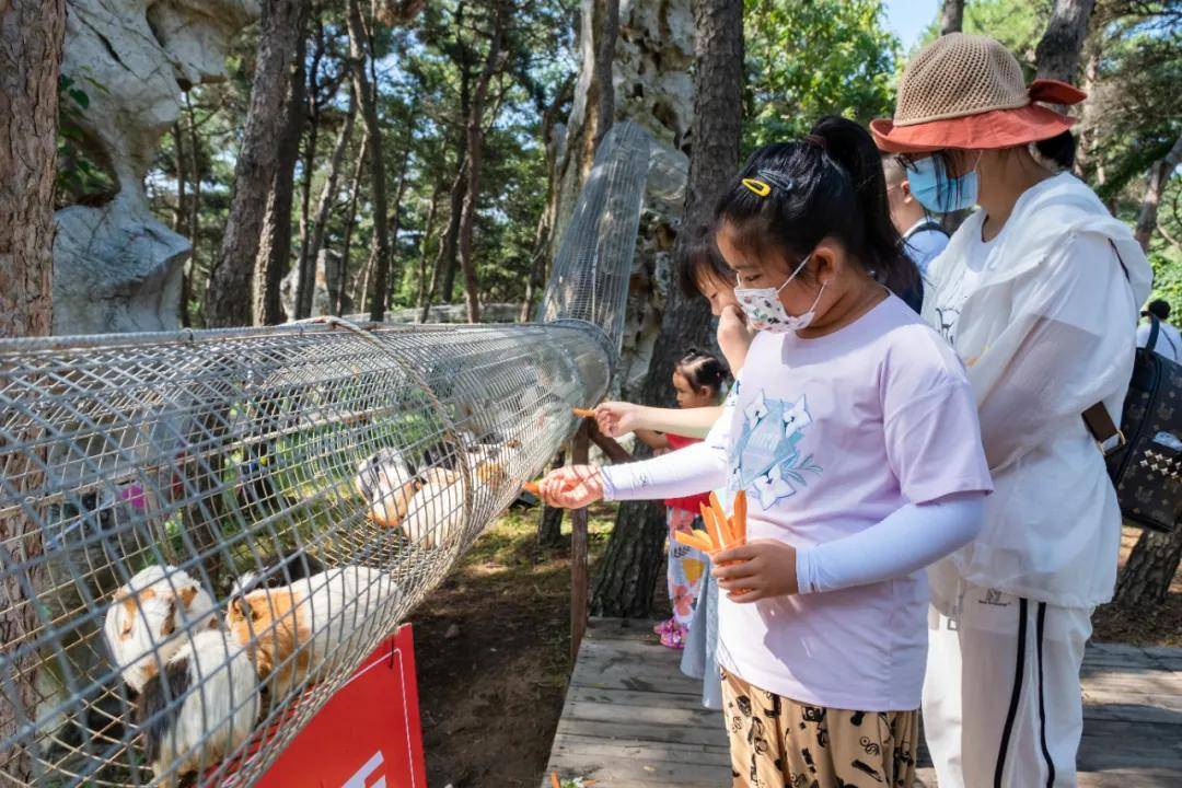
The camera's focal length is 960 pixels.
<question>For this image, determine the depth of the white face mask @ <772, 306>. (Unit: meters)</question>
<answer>Around 1.259 m.</answer>
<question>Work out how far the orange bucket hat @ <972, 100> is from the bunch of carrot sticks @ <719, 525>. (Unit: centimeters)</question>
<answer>About 75.6 cm, straight-line.</answer>
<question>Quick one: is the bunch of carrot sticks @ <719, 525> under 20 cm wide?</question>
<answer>Yes</answer>
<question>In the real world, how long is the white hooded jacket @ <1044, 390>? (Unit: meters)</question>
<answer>0.598 m end to end.</answer>
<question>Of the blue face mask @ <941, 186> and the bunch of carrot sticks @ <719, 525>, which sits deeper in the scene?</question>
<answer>The blue face mask is further away.</answer>
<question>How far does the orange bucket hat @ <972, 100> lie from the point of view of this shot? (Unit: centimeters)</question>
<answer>Close to 144.6 cm.</answer>
